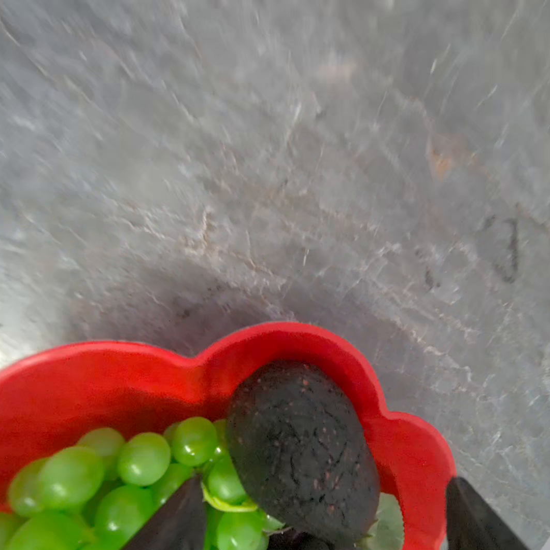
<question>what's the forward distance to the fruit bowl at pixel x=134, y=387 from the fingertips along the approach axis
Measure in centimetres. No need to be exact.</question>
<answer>5</answer>
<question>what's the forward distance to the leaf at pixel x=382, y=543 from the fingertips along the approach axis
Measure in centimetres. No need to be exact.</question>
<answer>6</answer>
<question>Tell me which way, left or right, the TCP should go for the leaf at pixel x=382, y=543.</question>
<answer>right</answer>
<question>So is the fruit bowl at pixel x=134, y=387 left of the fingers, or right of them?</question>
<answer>left</answer>
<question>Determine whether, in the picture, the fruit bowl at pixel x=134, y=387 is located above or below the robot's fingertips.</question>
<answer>above</answer>
